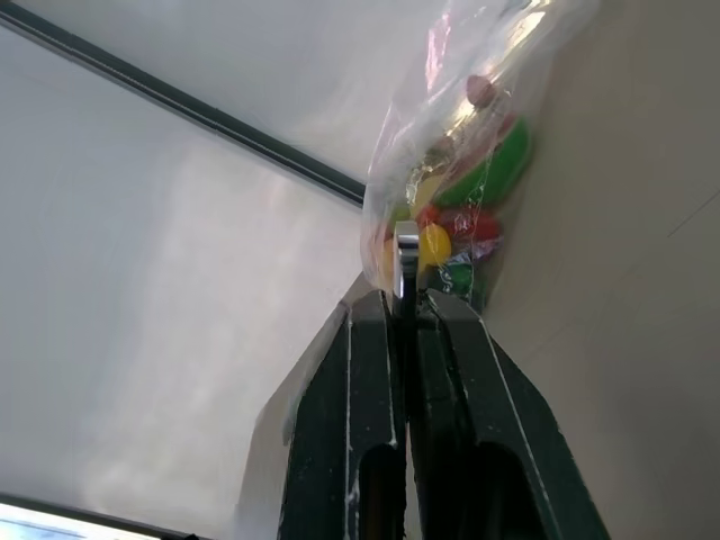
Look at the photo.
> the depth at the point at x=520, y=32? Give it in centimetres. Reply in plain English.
Seen from the camera, the point at x=520, y=32 lies at a depth of 42.6cm.
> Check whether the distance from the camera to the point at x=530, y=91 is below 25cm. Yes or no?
no
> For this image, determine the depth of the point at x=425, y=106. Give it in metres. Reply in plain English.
Along the camera's viewing axis, the point at x=425, y=106 is 0.496m out.
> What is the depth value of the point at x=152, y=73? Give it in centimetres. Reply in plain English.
The z-distance from the camera to the point at x=152, y=73 is 73.5cm.
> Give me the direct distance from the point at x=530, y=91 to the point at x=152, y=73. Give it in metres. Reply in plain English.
Measured in 3D, the distance from the point at x=530, y=91 to the point at x=152, y=73 is 0.622m.
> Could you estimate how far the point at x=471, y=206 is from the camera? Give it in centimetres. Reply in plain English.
Measured from the camera, the point at x=471, y=206 is 38.9cm away.
